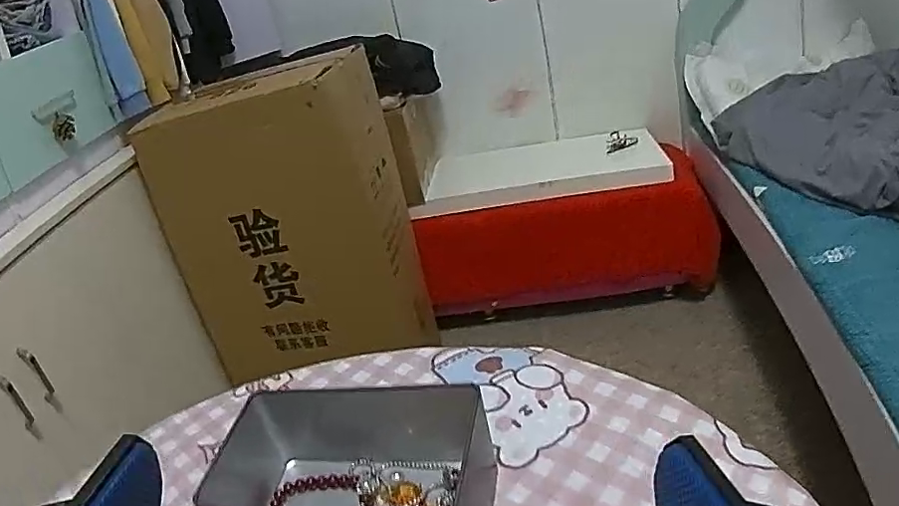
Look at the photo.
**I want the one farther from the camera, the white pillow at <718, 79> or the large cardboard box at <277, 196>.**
the white pillow

